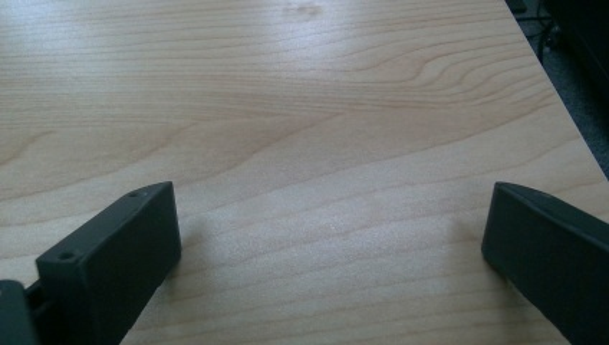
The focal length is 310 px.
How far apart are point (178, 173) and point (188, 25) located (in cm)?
7.8

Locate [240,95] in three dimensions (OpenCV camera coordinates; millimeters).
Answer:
(-25, -31, 124)

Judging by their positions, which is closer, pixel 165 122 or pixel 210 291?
pixel 210 291

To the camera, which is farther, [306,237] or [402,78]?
[402,78]

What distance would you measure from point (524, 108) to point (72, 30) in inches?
7.83

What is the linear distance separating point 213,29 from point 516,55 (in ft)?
0.444

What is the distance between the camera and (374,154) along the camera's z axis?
0.112 meters

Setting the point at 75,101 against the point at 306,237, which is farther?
the point at 75,101

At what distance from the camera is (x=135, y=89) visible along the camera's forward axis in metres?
0.126

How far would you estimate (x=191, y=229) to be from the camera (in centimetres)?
10.0

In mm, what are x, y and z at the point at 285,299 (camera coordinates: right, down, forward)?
(-5, 37, 91)

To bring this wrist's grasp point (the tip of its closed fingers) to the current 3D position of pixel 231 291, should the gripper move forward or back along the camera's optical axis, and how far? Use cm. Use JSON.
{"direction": "back", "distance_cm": 2.1}

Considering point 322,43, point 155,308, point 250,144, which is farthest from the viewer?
point 322,43

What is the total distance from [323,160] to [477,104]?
0.067 m

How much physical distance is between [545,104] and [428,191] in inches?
2.57

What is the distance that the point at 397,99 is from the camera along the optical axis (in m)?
0.124

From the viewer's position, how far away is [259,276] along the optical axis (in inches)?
3.68

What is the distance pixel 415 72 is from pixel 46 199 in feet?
0.478

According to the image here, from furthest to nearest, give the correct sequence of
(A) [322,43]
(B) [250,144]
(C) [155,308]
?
(A) [322,43] > (B) [250,144] > (C) [155,308]

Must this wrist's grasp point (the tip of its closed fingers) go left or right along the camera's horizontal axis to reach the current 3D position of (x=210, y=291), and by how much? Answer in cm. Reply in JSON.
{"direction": "left", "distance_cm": 3.6}

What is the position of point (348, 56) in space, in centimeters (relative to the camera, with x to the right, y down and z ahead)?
(1.9, -5.0, 13.4)

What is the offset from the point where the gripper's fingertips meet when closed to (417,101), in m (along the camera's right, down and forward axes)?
(0.036, -0.037, 0.011)

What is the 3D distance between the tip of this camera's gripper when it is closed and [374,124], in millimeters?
33

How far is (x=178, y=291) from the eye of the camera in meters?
0.092

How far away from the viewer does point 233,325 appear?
0.287ft

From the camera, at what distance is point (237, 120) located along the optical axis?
11.9 centimetres

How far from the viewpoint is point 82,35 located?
0.464 feet
